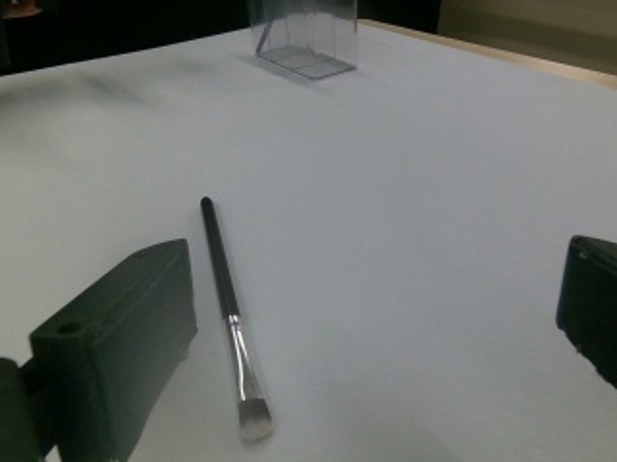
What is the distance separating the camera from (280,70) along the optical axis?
45.0 centimetres

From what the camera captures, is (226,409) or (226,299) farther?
(226,299)

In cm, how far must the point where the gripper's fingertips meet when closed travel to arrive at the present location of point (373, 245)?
10.8

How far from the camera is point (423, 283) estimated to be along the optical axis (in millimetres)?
193

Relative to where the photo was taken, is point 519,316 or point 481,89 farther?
point 481,89

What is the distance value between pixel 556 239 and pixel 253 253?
0.514ft

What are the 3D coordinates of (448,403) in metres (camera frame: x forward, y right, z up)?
(0.147, 0.050, -0.062)

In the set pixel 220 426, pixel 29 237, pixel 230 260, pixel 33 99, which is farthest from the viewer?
pixel 33 99

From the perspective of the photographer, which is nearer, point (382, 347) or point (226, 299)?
point (382, 347)

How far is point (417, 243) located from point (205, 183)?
0.147 metres

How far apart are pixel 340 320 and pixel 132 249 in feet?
0.417

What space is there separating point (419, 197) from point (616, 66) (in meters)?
1.415

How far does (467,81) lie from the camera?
38.2cm

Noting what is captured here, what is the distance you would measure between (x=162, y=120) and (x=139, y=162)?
0.074 m

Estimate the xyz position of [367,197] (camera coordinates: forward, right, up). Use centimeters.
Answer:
(25.3, 3.6, 2.0)

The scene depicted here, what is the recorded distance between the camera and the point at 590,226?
8.28 inches

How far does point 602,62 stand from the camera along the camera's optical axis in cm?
125.4

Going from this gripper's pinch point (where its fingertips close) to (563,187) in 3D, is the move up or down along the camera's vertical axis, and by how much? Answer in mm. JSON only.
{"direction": "up", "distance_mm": 33}

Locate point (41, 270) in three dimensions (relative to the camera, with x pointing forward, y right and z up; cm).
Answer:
(23.1, -14.1, -2.1)

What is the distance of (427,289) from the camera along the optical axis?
190mm

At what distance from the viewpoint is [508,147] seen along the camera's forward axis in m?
0.284

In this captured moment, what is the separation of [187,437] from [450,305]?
0.382ft

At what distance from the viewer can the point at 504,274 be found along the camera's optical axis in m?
0.192

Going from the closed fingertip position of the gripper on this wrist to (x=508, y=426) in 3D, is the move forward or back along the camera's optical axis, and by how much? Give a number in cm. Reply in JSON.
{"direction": "forward", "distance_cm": 2.6}

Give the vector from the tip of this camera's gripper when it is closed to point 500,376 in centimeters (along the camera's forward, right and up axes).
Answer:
(4.0, 5.5, -4.8)

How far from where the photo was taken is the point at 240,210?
25.6cm

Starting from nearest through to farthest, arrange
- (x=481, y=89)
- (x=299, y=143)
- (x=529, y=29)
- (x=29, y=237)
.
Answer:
(x=29, y=237) → (x=299, y=143) → (x=481, y=89) → (x=529, y=29)
